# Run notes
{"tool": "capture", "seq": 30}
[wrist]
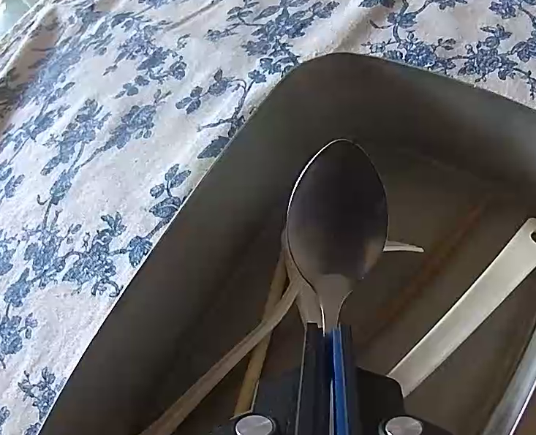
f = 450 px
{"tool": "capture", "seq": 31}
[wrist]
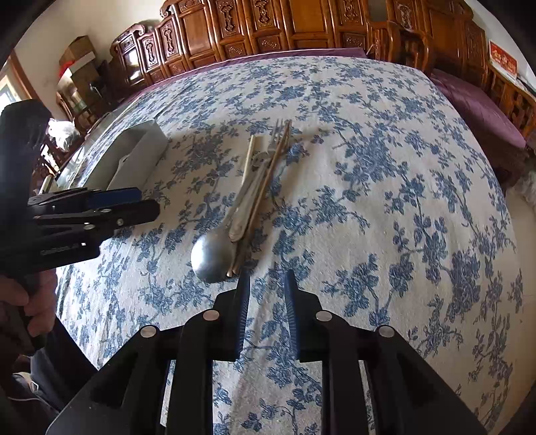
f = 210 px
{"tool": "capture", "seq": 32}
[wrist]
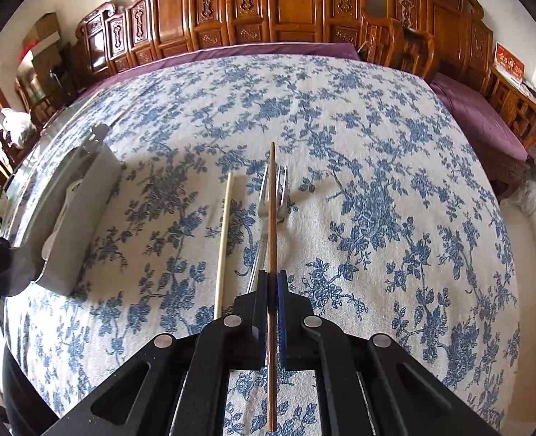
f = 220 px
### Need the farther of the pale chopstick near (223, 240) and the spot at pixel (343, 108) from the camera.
The spot at pixel (343, 108)

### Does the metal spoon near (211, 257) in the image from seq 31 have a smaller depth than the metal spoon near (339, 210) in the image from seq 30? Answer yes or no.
No

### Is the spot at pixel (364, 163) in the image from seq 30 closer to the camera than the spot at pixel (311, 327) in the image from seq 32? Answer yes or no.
No

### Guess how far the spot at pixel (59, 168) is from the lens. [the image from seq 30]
26.3 centimetres

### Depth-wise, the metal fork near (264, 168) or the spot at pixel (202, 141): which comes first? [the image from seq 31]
The metal fork near (264, 168)

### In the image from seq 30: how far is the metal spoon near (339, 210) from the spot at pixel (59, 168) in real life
20.6 centimetres

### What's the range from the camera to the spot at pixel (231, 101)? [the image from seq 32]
32.7 centimetres

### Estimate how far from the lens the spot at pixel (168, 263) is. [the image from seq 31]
20.1 centimetres

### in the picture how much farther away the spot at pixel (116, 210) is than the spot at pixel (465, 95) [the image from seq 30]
8.3 centimetres

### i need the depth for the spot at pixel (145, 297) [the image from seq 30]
14.8 centimetres

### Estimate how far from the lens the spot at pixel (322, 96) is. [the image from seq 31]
29.9 centimetres

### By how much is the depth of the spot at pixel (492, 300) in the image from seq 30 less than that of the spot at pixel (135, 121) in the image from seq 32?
20.5 centimetres

